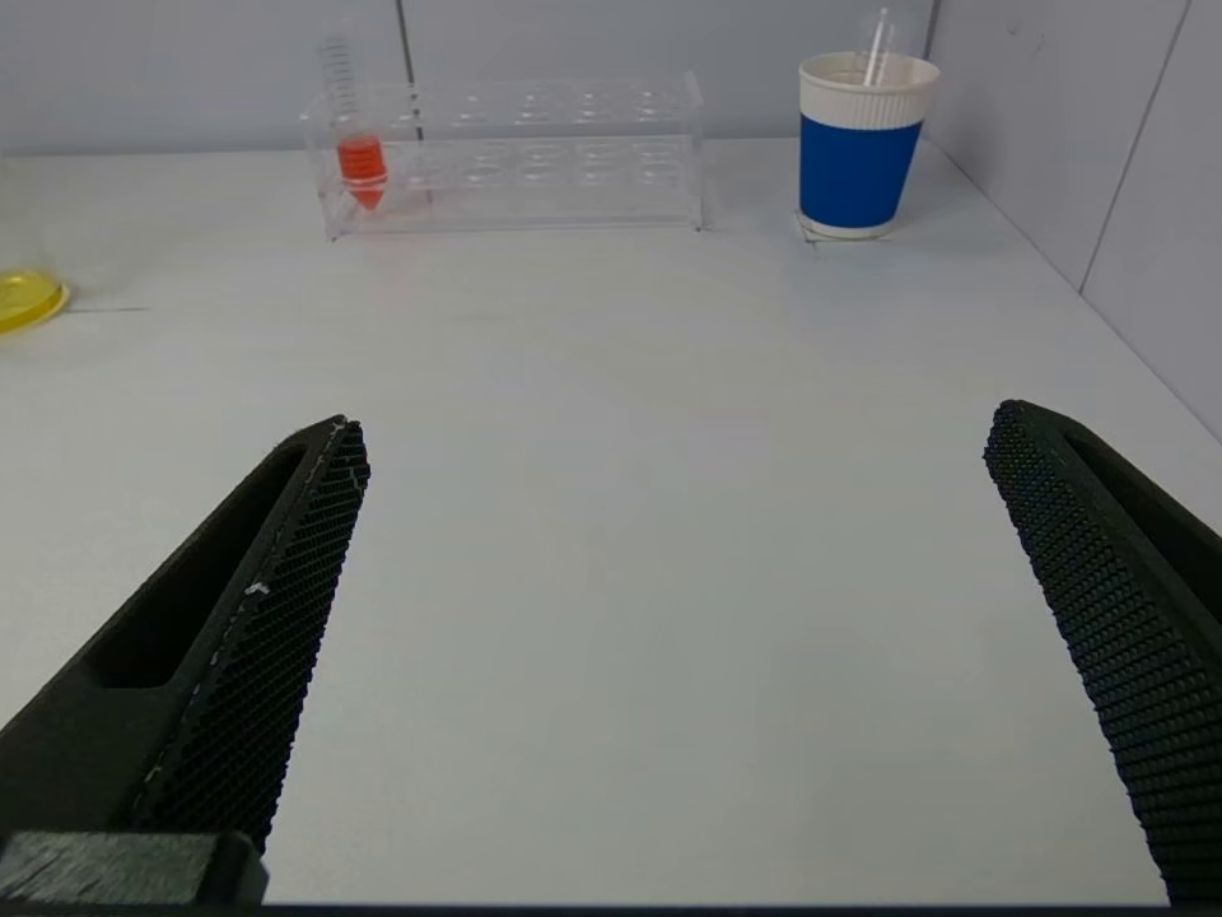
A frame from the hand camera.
the blue paper cup measured width (meters):
0.064
depth to the blue paper cup (meters):
0.450
